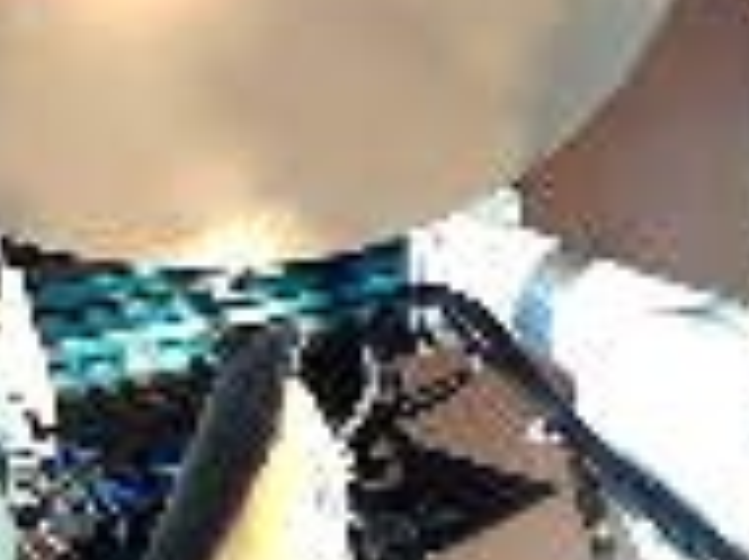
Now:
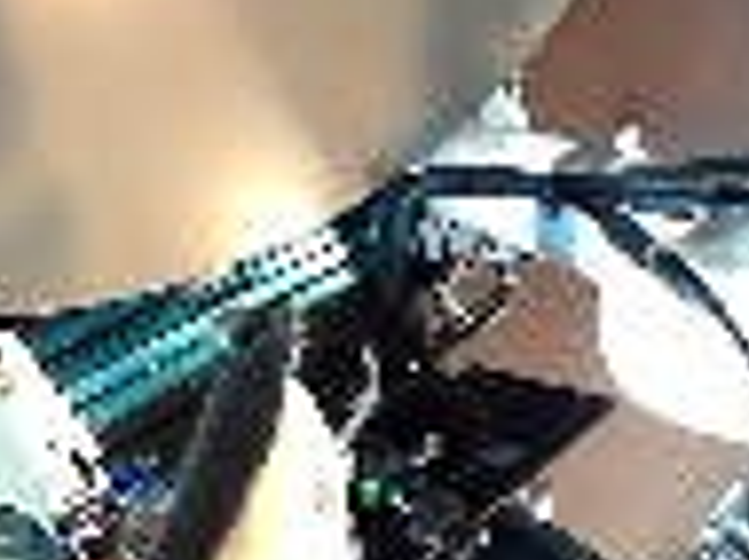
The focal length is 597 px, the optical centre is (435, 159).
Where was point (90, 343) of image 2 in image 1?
[82, 309]
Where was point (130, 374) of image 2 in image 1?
[107, 352]
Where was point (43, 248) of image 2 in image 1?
[95, 195]
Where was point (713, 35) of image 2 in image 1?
[687, 207]
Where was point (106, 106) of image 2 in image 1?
[194, 90]
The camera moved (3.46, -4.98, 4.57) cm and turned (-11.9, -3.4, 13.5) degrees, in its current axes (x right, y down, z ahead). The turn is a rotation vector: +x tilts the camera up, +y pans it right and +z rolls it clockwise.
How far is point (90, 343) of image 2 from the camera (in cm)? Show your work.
In image 1: (82, 309)
Lens distortion: too large to triangulate
Depth ≈ 37.2 cm
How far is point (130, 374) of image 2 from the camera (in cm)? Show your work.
In image 1: (107, 352)
Lens distortion: too large to triangulate
Depth ≈ 39.1 cm
